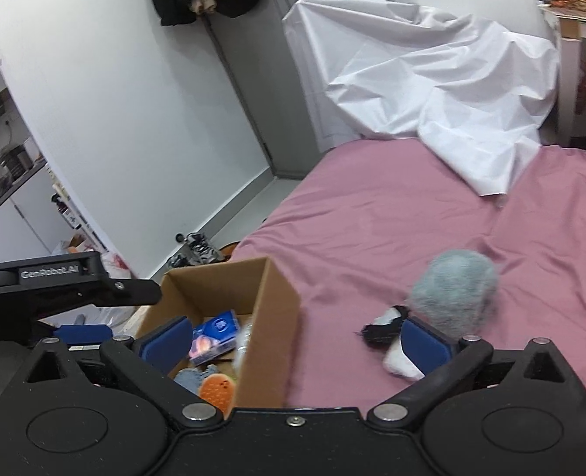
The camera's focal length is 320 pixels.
<question>Which one is less deep in the scene, pixel <277, 108> or the fuzzy grey-blue plush @ <455, 290>? Use a full sentence.</question>
<answer>Comparing pixel <277, 108> with the fuzzy grey-blue plush @ <455, 290>, the nearer to the camera is the fuzzy grey-blue plush @ <455, 290>.</answer>
<question>How far off is pixel <476, 33> from whoever took this picture? Tell me briefly.</question>
<answer>The range from the camera to pixel <476, 33> is 25.1 inches.</answer>
<question>Give me the range from the camera to pixel <440, 74>. Use a full sentence.</question>
<answer>By my estimate, pixel <440, 74> is 24.6 inches from the camera.</answer>
